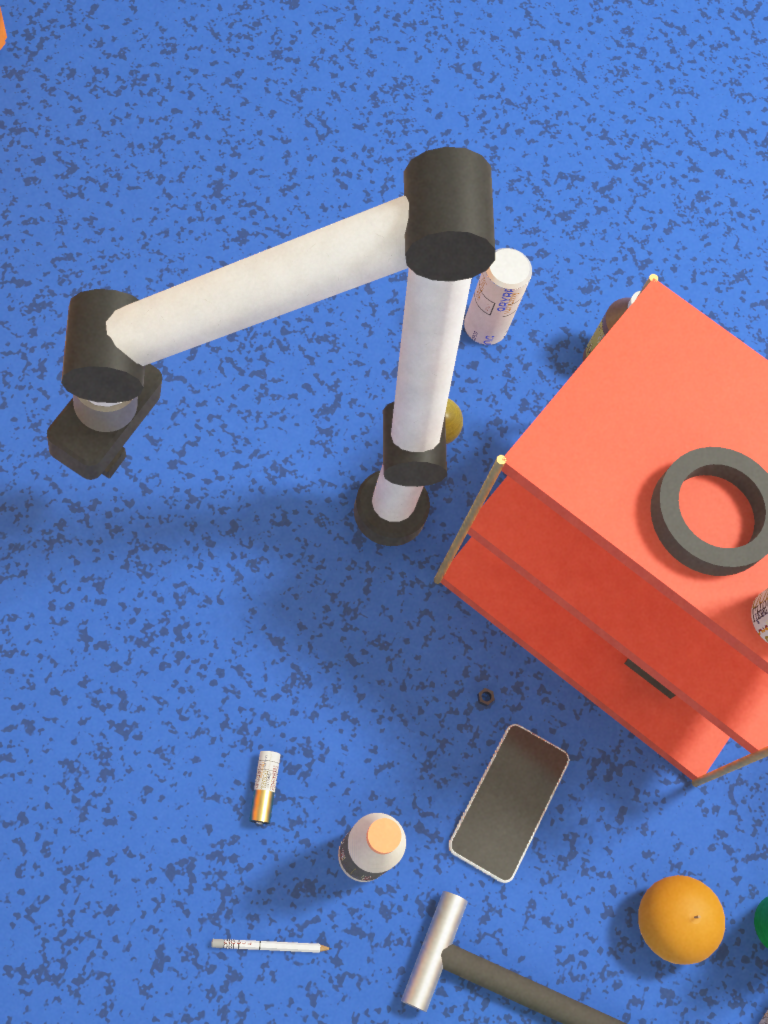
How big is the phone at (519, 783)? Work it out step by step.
Physical size ≈ 15.1 cm
Endpoints: (477, 868), (542, 738)
Apparent size = √((542 - 477)² + (868 - 738)²) = 145 px
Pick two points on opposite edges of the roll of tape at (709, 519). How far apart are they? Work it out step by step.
Physical size ≈ 11.1 cm
Endpoints: (709, 447), (709, 574)
Apparent size = 574 - 447 = 127 px
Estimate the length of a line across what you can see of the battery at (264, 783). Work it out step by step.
Physical size ≈ 7.2 cm
Endpoints: (259, 823), (270, 751)
Apparent size = √((270 - 259)² + (823 - 751)²) = 73 px
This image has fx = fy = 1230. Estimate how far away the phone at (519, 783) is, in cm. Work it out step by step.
Distance = focal length × physical size / apparent size = 1230 × 15.1 / 145 = 128.1 cm
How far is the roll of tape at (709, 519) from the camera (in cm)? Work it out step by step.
Distance = focal length × physical size / apparent size = 1230 × 11.1 / 127 = 107.5 cm
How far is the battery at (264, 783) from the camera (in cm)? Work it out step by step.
Distance = focal length × physical size / apparent size = 1230 × 7.2 / 73 = 121.3 cm
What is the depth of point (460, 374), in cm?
145.3
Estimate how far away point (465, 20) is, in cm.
165.1
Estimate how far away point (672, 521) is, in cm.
102.1
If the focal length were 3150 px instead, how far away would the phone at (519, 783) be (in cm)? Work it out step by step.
Distance = focal length × physical size / apparent size = 3150 × 15.1 / 145 = 328.0 cm
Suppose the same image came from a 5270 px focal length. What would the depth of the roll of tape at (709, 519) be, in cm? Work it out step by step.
Distance = focal length × physical size / apparent size = 5270 × 11.1 / 127 = 460.6 cm
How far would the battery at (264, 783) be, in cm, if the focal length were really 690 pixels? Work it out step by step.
Distance = focal length × physical size / apparent size = 690 × 7.2 / 73 = 68.1 cm
